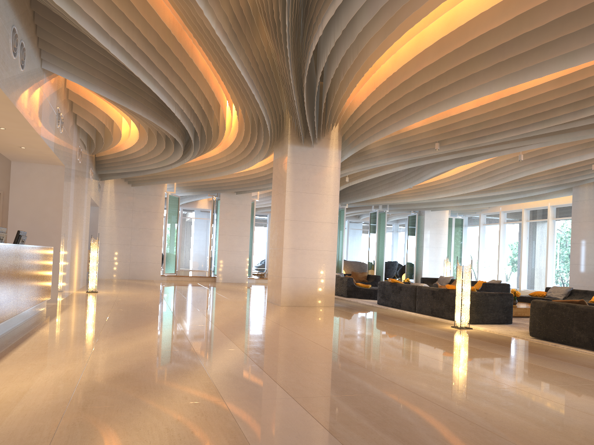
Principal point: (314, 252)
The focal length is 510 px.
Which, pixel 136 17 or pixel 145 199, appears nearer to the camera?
pixel 136 17

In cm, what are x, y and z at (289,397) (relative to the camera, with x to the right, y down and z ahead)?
(-19, 107, 377)

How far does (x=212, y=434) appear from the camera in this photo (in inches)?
115

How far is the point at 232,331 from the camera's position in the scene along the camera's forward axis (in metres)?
7.04

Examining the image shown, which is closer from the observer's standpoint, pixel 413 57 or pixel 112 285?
pixel 413 57

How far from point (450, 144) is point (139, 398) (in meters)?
9.07

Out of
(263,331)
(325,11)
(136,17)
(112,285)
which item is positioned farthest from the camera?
(112,285)

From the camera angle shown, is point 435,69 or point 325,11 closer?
point 325,11

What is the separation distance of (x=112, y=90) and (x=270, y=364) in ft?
19.0

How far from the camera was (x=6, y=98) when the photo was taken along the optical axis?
5499 millimetres

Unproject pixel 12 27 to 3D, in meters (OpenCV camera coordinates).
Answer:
(-3.22, -2.39, 5.48)

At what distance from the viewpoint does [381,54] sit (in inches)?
282

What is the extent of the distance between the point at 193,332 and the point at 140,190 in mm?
14142

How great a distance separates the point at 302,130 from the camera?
10.2 m

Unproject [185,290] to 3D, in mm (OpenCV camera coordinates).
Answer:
(-3692, 1097, 14667)

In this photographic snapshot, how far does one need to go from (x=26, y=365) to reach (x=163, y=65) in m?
4.87

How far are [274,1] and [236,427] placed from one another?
4.42m

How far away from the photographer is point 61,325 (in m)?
6.85

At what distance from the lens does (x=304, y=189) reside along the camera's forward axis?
37.1 feet

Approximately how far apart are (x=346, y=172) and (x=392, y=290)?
4.40m

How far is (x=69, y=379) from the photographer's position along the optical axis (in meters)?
4.00

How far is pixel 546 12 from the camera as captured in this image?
568 centimetres

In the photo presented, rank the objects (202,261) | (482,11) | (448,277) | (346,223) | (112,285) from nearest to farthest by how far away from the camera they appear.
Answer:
(482,11)
(112,285)
(448,277)
(202,261)
(346,223)
